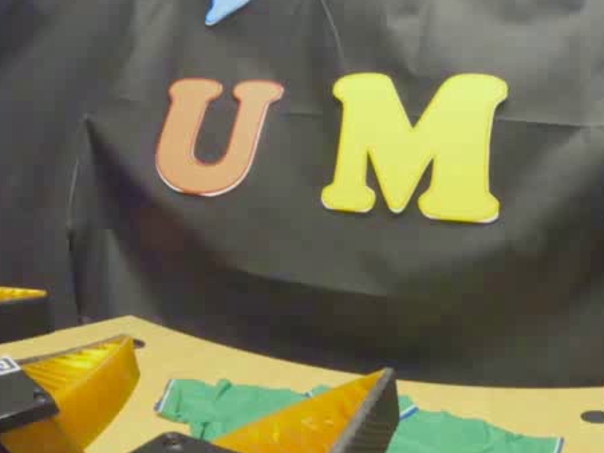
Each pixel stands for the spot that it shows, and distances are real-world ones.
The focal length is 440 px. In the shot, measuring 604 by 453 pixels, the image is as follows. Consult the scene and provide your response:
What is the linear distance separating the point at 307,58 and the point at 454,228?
52.4 centimetres

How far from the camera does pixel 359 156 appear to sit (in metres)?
0.813

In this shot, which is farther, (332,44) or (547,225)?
(332,44)

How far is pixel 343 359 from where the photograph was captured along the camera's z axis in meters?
0.843

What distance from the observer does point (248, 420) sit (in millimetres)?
588

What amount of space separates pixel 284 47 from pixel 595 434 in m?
1.045

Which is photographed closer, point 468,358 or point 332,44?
point 468,358

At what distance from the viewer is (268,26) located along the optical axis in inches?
37.15

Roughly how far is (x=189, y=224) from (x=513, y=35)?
2.689 feet

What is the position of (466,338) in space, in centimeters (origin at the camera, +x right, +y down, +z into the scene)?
(29.2, 24.4, 74.3)

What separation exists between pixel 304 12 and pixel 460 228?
26.01 inches

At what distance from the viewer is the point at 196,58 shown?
1.018m

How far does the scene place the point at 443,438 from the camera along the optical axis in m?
0.522

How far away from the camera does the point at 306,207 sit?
854 millimetres

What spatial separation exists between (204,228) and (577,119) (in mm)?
801

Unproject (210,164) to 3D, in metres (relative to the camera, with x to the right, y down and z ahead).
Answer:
(-0.213, -0.146, 0.950)

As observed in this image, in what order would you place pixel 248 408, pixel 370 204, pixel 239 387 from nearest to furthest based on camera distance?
pixel 248 408 → pixel 239 387 → pixel 370 204

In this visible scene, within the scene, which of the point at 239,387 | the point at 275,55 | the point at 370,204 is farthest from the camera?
the point at 275,55

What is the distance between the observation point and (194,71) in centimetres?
101.1

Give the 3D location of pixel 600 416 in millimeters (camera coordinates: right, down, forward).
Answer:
(437, 380, 520)

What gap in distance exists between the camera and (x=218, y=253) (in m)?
0.925

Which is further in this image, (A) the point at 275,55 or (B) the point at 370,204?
(A) the point at 275,55

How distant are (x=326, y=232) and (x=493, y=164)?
35.0cm
